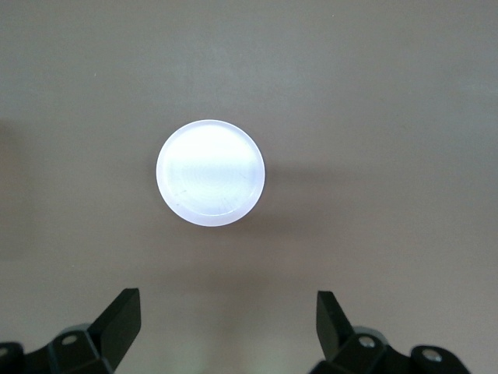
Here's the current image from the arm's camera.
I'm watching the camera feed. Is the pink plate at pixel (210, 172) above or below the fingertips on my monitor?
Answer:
Above
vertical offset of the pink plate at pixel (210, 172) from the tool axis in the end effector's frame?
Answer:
Up by 4.5 cm
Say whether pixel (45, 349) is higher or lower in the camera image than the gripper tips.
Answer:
Lower
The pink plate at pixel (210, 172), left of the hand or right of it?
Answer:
Left
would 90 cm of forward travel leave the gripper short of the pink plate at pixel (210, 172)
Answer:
No
